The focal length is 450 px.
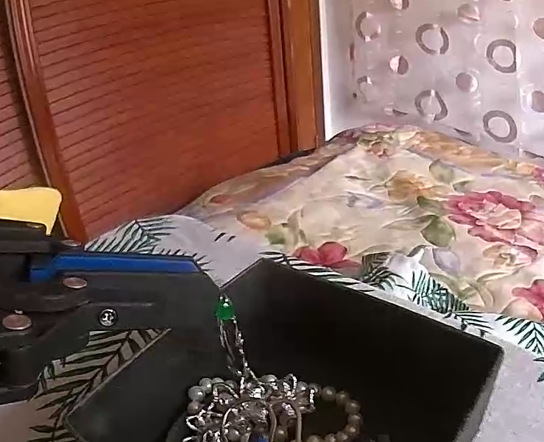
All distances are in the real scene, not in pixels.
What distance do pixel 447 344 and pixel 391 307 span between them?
29 mm

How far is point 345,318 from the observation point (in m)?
0.199

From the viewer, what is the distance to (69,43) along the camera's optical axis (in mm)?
800

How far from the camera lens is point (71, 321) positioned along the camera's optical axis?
105 mm

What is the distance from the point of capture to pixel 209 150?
3.828ft

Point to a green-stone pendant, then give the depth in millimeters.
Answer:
(224, 307), 152 millimeters

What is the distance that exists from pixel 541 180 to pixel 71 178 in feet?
3.795

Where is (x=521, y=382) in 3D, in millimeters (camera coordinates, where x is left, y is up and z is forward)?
(-132, -79, 202)

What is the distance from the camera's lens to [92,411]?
161 mm

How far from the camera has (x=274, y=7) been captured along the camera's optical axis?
1.180 meters

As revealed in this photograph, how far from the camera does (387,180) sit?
1099mm

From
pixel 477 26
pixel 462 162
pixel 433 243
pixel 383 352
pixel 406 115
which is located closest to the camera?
pixel 383 352

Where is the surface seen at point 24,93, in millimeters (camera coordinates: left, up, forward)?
(465, 270, 753)

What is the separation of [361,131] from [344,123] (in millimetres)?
1008

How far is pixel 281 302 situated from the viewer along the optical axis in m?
0.223

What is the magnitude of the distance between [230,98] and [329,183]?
36.3 cm

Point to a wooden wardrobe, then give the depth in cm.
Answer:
[145, 26], 92.7 cm

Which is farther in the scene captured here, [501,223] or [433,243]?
[501,223]

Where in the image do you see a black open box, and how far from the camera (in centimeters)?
(380,343), 18.7 centimeters

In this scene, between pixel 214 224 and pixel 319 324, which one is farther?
pixel 214 224
